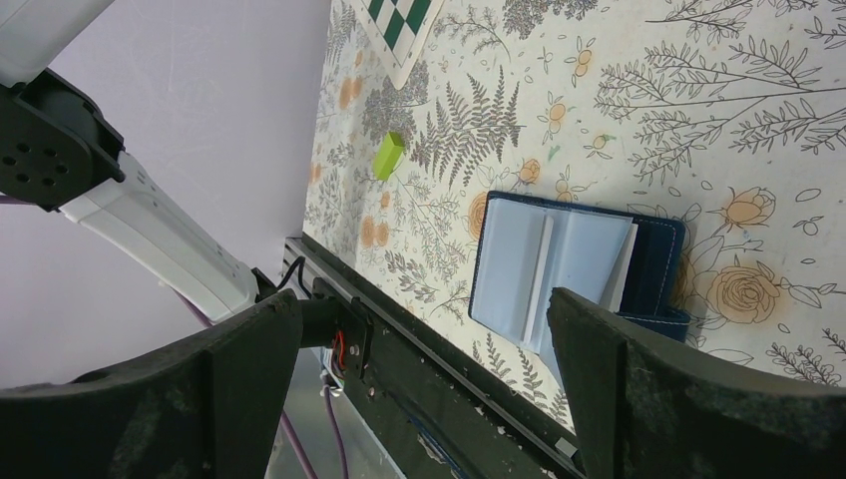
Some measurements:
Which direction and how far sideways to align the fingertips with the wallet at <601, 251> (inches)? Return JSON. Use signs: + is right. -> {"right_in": 3.7}
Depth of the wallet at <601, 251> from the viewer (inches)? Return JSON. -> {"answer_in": 9.0}
